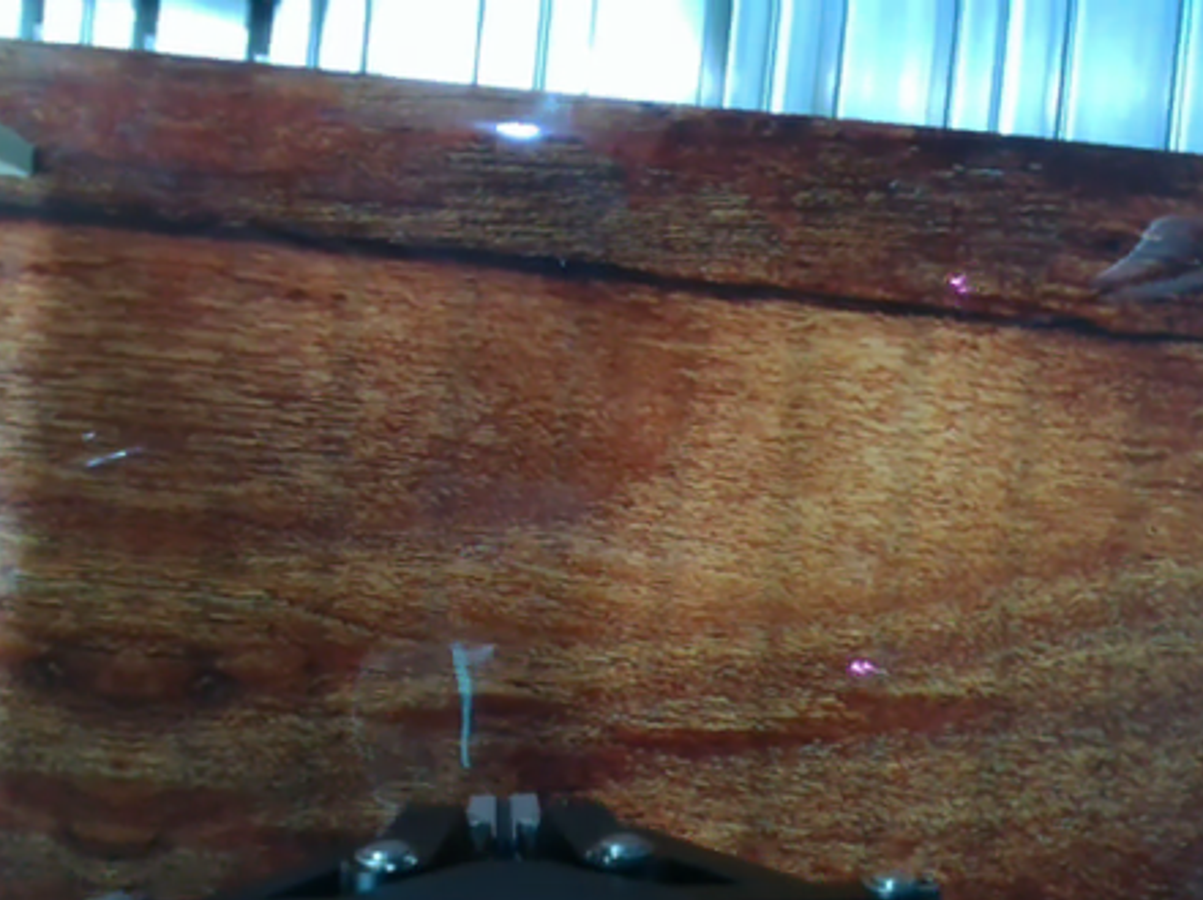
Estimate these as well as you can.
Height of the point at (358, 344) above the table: 0 centimetres.
